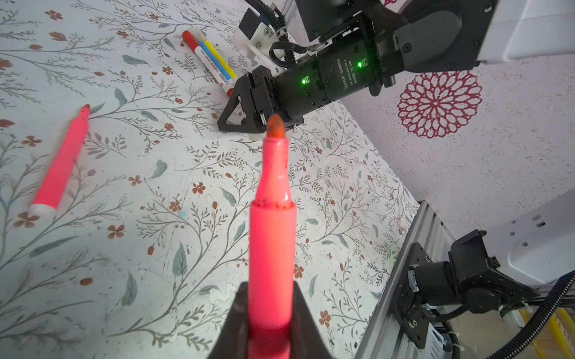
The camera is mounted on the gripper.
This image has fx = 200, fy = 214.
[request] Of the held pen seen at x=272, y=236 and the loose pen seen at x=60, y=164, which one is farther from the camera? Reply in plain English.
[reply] Comparing how far the loose pen seen at x=60, y=164 and the held pen seen at x=272, y=236 are from the camera, the farther is the loose pen.
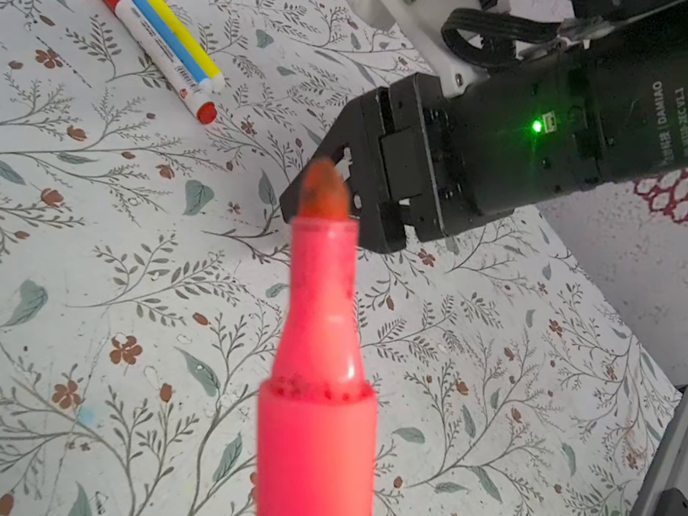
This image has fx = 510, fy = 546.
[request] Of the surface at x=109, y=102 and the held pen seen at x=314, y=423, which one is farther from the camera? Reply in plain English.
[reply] Comparing how far the held pen seen at x=314, y=423 and the surface at x=109, y=102 are from the camera, the farther is the surface at x=109, y=102.
